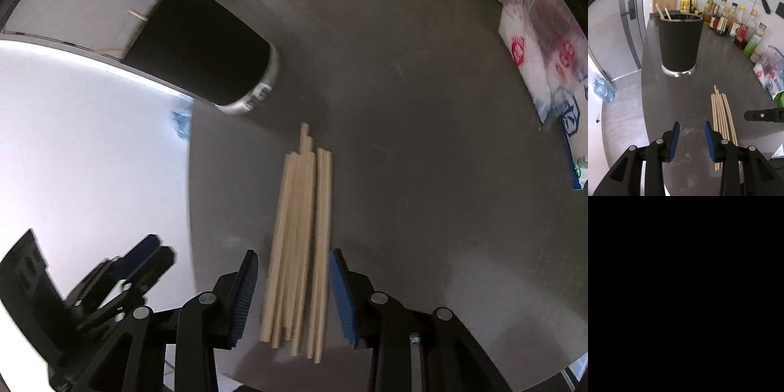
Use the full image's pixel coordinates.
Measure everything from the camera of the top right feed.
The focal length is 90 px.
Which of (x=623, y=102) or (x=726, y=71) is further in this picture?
(x=623, y=102)

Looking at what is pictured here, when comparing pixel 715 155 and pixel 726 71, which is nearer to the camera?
pixel 715 155

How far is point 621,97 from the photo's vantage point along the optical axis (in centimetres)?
120.0

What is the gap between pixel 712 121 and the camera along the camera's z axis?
21.6cm

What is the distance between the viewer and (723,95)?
249 mm

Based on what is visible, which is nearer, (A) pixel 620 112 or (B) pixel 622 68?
(A) pixel 620 112

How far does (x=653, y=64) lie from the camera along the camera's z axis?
0.29 meters

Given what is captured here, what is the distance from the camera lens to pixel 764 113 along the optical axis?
0.11 meters

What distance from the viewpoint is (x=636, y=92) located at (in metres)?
1.25

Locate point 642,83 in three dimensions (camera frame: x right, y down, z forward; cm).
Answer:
(-13.2, -4.3, 25.6)

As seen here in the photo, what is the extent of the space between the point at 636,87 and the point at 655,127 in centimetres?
130.4

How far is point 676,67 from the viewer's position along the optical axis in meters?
0.25

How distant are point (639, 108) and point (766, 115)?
1.29m

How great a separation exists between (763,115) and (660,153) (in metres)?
0.15

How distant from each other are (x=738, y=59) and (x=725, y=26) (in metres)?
0.25

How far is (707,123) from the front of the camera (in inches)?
4.45

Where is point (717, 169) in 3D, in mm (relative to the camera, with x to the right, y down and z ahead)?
(69, 163, 158)
